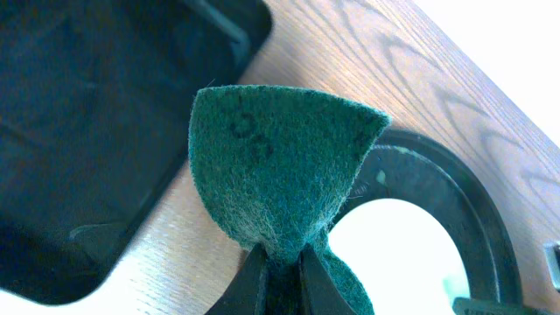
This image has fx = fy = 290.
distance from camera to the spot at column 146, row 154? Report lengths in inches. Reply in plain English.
The depth is 9.0 inches.
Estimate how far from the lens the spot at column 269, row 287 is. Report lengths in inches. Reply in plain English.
Approximately 3.2 inches.
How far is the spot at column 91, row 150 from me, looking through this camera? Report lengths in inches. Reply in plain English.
8.4 inches from the camera.
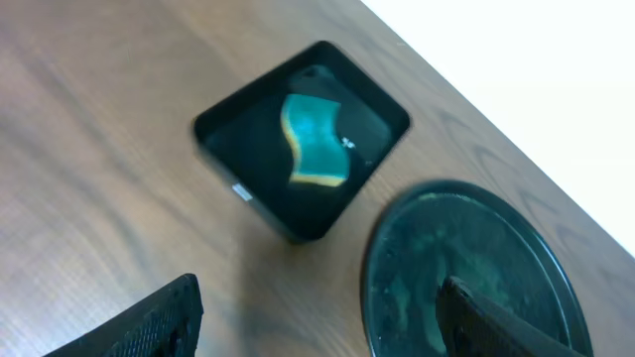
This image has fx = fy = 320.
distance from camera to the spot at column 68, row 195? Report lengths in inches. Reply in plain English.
The depth is 11.8 inches.
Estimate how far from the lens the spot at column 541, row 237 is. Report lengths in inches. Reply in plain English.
Approximately 19.6 inches.
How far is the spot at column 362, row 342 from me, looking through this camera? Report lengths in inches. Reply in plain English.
13.6 inches from the camera.
